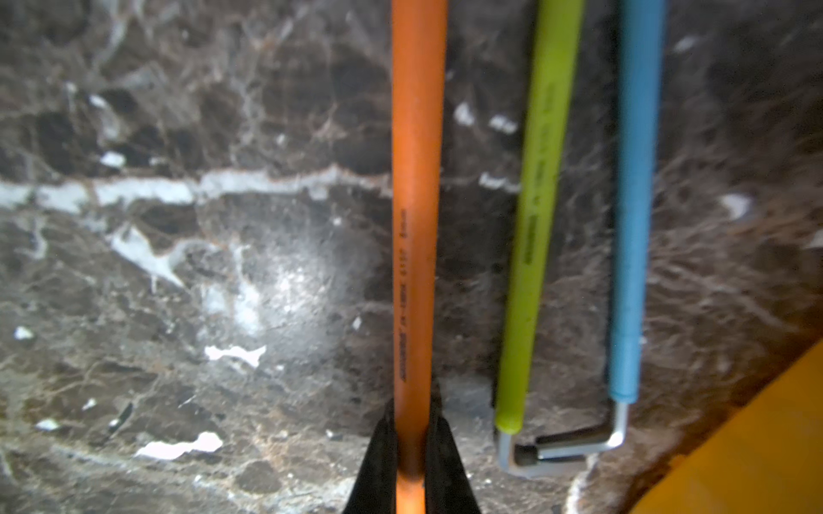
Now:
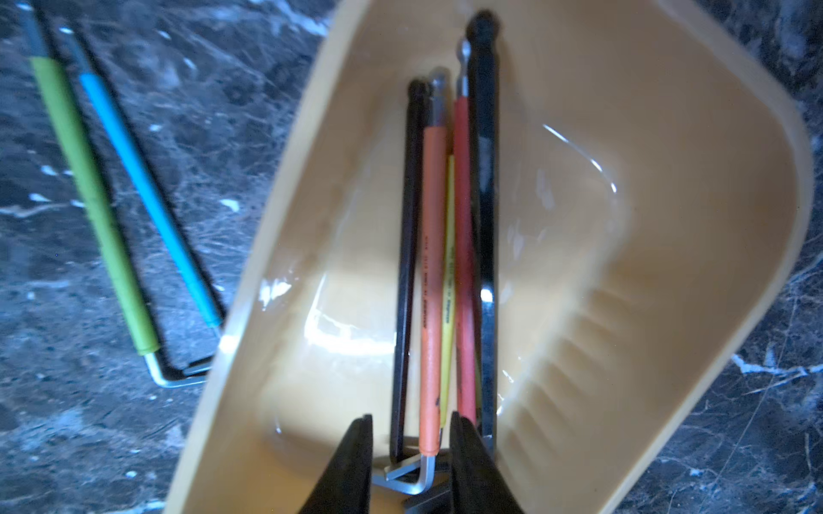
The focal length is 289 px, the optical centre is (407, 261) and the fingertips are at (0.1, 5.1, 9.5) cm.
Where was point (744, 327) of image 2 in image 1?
out of view
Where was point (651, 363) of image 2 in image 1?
out of view
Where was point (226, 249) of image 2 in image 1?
[685, 279]
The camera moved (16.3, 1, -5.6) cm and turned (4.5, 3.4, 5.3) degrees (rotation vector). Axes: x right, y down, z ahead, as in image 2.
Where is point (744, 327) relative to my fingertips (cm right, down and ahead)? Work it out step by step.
Match in image 1: out of view, so can't triangulate
Depth by eye ≈ 10.0 cm
Right of the camera ≈ 11.7 cm
Down from the camera ≈ 2.1 cm
From the fingertips = (right, down, depth) − fingertips = (11.7, 2.1, 10.0) − (0.1, 5.1, 9.5) = (11.6, -3.0, 0.5) cm
Between the fingers? no
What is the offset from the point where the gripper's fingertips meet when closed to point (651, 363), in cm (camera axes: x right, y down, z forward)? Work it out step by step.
Match in image 1: out of view, so can't triangulate
Depth by eye ≈ 12.4 cm
Right of the camera ≈ 10.5 cm
Down from the camera ≈ 4.1 cm
From the fingertips = (right, down, depth) − fingertips = (10.5, 4.1, 12.4) − (0.1, 5.1, 9.5) = (10.4, -1.0, 2.9) cm
Between the fingers? no
